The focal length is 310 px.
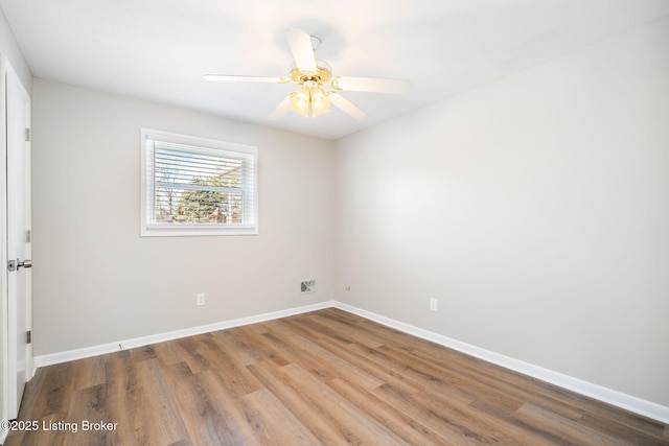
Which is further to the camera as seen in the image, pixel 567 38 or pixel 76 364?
pixel 76 364

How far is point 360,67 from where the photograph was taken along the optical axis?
2359 mm

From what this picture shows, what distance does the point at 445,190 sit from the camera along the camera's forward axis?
9.73ft

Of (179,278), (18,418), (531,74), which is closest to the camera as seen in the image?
(18,418)

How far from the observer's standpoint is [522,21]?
6.06ft

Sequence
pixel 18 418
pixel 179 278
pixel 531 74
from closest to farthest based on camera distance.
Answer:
pixel 18 418
pixel 531 74
pixel 179 278

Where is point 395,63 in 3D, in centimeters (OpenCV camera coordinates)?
(45, -119, 230)

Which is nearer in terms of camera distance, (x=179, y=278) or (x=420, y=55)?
(x=420, y=55)

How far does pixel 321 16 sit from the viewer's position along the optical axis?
179 centimetres

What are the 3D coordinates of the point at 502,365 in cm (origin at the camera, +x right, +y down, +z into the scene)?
(136, 115, 251)

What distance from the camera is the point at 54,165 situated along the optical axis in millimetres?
2566

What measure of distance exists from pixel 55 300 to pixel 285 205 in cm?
234

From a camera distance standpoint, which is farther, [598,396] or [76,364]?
[76,364]

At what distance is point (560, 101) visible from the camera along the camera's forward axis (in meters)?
2.22

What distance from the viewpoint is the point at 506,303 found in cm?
251

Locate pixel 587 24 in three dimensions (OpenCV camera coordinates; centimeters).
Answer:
(152, -119, 186)

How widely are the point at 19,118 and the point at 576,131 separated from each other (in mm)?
3735

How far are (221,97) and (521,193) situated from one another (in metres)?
2.73

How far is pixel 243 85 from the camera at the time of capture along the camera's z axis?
2643mm

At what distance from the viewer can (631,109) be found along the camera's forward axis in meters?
1.92

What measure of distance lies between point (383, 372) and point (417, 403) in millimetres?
448

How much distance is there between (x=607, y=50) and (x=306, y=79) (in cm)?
196

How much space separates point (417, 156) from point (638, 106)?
5.44 feet
